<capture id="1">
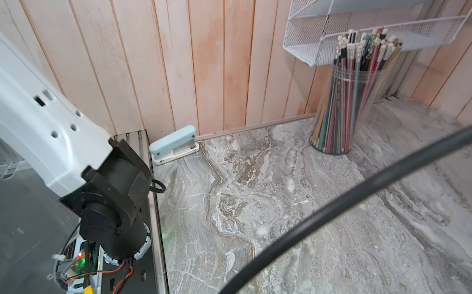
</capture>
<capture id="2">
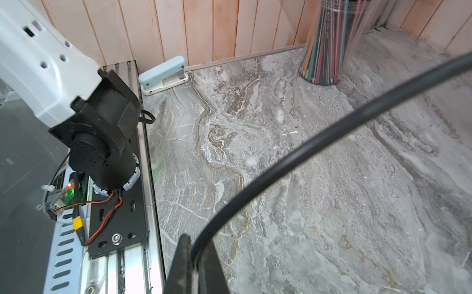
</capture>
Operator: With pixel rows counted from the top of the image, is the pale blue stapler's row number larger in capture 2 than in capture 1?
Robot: no
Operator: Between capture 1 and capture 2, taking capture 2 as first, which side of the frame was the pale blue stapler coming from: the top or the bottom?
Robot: the top
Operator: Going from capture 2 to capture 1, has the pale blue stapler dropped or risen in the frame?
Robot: dropped
